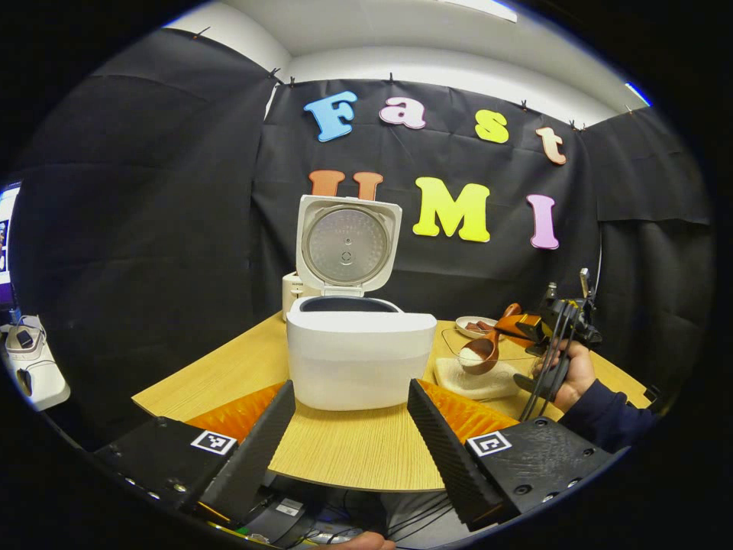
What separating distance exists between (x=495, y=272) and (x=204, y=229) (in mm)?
1182

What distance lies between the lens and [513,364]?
0.497m

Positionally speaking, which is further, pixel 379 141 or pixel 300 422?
pixel 379 141

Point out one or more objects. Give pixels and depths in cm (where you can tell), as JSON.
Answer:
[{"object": "rice cooker", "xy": [363, 355], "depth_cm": 29.9}, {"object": "rice container", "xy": [477, 374]}, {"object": "tabletop", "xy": [233, 374], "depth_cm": 38.1}]

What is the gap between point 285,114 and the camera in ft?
2.907

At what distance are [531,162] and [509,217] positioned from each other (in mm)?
381

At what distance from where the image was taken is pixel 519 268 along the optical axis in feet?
3.060

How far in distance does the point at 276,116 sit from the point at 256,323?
1132mm

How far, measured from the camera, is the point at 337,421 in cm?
29.9

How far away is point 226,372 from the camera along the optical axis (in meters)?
0.381

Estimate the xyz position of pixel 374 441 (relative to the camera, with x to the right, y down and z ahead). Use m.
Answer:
(0.012, 0.255, 0.255)

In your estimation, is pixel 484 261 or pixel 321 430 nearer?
pixel 321 430

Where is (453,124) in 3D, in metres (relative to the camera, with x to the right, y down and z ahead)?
(0.411, -0.805, 0.888)

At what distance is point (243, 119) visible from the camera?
74.2 cm

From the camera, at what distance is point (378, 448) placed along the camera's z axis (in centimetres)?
24.2

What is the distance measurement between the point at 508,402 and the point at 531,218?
0.933m

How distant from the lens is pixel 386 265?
55.9cm

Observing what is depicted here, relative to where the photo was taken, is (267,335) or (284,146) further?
(284,146)
